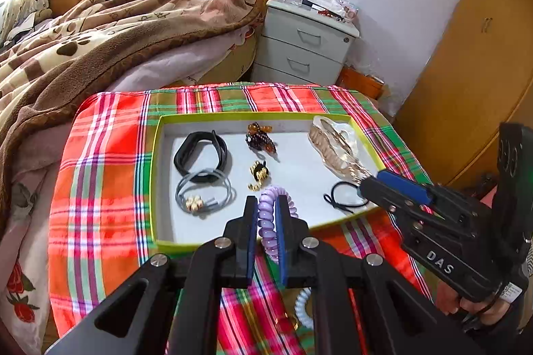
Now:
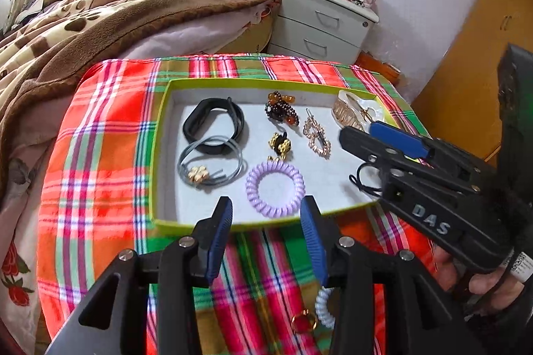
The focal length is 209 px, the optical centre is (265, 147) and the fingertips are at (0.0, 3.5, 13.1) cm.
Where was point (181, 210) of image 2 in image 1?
[177, 232]
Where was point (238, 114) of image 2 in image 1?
[221, 145]
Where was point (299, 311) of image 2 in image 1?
[282, 314]
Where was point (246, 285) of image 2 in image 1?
[234, 293]
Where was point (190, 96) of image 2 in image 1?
[179, 129]
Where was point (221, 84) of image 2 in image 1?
[206, 118]
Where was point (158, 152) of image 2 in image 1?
[154, 181]
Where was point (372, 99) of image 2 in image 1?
[345, 122]
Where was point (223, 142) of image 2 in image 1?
[210, 172]
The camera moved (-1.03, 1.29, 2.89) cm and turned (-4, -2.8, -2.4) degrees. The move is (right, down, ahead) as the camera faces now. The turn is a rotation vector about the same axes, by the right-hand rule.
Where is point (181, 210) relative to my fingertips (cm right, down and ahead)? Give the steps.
Same point in image 1: (177, 232)
Lens distortion: too large to triangulate
Depth ≈ 15.1 cm
Right of the camera ≈ -6.6 cm
Down from the camera ≈ 5.0 cm
Offset = (right, down, depth) − fingertips = (-6.6, 5.0, 15.1) − (0.0, 3.5, 13.1) = (-6.6, 1.5, 2.0) cm
Between the fingers? no
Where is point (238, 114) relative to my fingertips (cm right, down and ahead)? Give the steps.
Same point in image 1: (221, 145)
Lens distortion: small
Corrected for the turn = (221, 145) rotated by (4, 2.8, 2.4) degrees = (232, 129)
Disparity in y = 129 − 114 = 15 px
Pixels from centre = 129 − 147 = -18 px
Depth = (focal length × move down − pixels from centre × move ahead) / disparity = (209 × 1.29 − (-18) × 2.89) / 15 = (269.61 − (-52.02)) / 15 = 321.63 / 15 = 21.4 cm
Right of the camera = (x − centre x) × depth / focal length = (238 − 265) × 21.4 / 209 = -2.8 cm
Down from the camera = (y − centre y) × depth / focal length = (114 − 147) × 21.4 / 209 = -3.4 cm
Offset = (right, down, depth) − fingertips = (-2.8, -3.4, 21.4) − (0.0, 3.5, 13.1) = (-2.8, -6.9, 8.3) cm
Between the fingers? no
